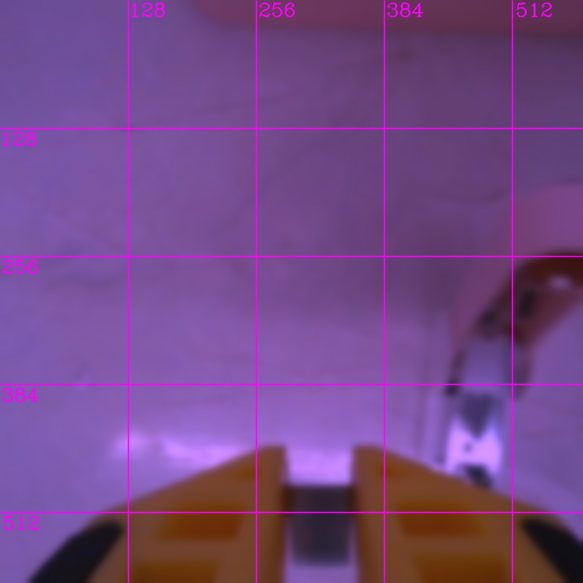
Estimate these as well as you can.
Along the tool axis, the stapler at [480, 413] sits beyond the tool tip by 46 millimetres.
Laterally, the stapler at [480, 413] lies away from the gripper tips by 50 millimetres to the right.
